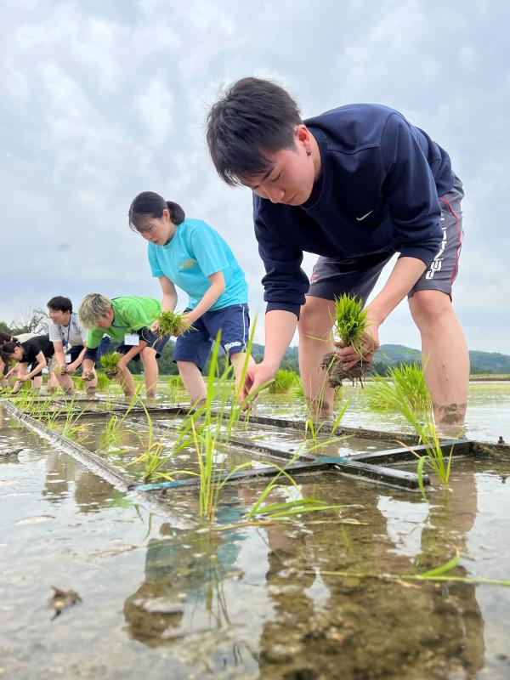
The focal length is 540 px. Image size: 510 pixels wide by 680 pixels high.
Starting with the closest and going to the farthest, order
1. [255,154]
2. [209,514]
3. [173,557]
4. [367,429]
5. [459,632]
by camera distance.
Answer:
[459,632]
[173,557]
[209,514]
[255,154]
[367,429]

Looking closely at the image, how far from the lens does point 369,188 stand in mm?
2273

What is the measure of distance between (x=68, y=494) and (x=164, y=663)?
2.98ft

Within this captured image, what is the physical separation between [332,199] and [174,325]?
83.9 inches

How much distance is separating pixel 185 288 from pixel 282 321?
210cm

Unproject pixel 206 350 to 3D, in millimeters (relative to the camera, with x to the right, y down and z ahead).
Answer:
(-431, 95, 4867)

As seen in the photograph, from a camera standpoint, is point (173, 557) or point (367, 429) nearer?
point (173, 557)

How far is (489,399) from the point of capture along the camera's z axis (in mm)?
6125

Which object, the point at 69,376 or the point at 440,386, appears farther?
the point at 69,376

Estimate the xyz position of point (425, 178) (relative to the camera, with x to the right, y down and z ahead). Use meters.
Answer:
(0.70, -0.66, 2.21)

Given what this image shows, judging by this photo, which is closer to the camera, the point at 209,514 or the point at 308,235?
the point at 209,514

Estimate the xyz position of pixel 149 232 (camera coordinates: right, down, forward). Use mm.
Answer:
(-824, -838, 4223)

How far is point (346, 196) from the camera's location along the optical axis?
7.64 ft

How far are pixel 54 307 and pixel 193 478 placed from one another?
264 inches

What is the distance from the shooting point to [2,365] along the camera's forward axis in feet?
39.3

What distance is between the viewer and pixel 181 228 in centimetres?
438

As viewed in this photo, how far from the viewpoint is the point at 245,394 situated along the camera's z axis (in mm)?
2375

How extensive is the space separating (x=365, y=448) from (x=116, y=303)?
174 inches

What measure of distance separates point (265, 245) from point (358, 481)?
1.51 m

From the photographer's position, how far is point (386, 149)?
2.16 meters

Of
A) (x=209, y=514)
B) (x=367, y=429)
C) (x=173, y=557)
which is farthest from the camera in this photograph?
(x=367, y=429)

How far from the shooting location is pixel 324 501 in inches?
50.9

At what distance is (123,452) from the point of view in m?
2.20
